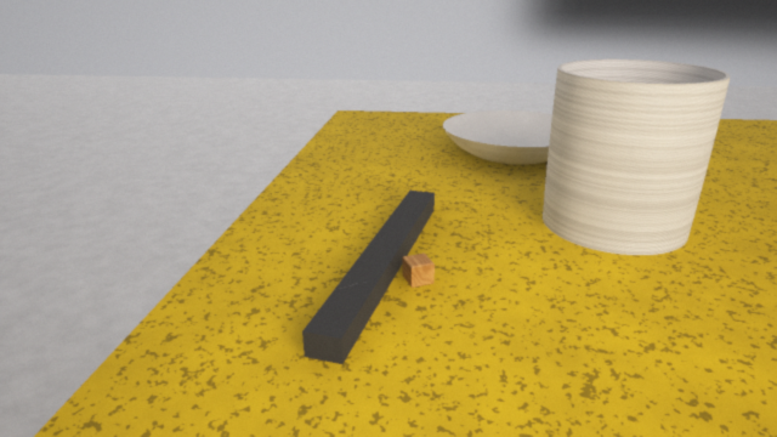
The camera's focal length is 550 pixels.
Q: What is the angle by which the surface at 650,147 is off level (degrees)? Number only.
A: 89
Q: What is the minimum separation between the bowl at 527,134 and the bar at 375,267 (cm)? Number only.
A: 12
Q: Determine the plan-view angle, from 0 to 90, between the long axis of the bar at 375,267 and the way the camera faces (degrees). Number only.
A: 17
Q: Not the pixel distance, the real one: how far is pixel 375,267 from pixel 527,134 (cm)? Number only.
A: 42
